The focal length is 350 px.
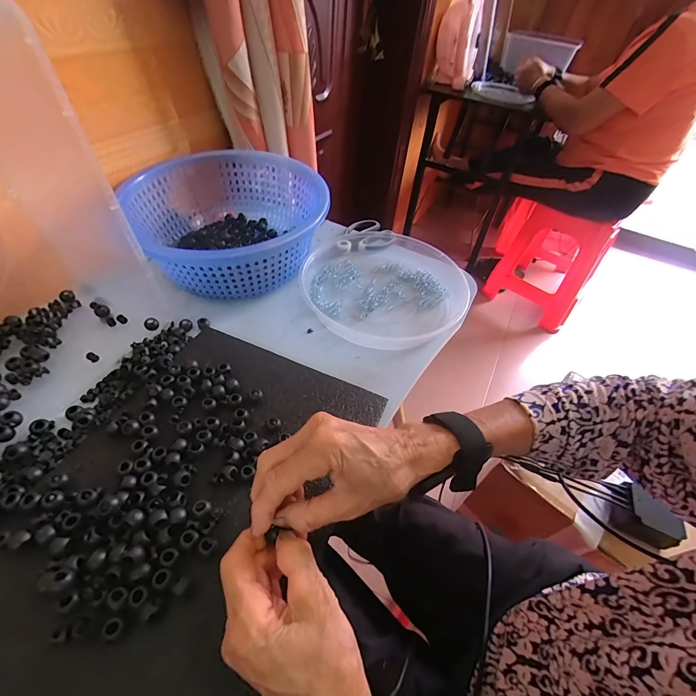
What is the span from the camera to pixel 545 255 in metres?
1.97

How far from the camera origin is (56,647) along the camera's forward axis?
0.23 m

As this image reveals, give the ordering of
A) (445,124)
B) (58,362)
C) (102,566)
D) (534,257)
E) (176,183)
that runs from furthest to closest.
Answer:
(534,257) → (445,124) → (176,183) → (58,362) → (102,566)

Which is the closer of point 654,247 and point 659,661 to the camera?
point 659,661

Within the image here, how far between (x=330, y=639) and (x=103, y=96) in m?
0.61

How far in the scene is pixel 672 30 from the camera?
3.179 feet

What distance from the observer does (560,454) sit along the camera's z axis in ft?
0.97

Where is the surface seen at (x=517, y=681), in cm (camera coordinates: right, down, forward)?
(13.9, 27.3, 27.8)

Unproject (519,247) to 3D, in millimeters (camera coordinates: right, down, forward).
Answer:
(850, -495, 1708)

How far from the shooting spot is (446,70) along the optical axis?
1426 mm

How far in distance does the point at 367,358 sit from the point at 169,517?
0.26 m

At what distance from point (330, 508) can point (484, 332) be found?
60.19 inches

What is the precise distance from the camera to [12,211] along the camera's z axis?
0.38 m

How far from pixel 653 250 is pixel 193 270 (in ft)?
8.70

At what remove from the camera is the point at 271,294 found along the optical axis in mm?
490

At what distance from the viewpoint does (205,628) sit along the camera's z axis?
24.5 cm

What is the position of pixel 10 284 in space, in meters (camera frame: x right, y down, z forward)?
(-0.388, -0.072, 0.403)

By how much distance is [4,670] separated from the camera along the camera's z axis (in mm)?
219

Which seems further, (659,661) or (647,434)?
(647,434)

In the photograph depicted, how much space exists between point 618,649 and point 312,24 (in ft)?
4.38

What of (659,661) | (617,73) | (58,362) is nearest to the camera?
(659,661)

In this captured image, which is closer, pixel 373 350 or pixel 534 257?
pixel 373 350

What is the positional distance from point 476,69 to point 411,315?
5.349 feet
